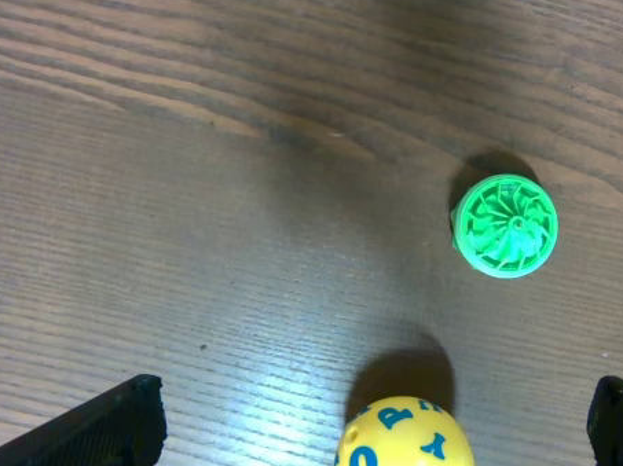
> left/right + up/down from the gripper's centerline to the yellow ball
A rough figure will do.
Right 1 centimetre / down 9 centimetres
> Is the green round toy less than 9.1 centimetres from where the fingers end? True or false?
False
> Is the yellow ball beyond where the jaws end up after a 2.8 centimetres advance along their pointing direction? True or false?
True
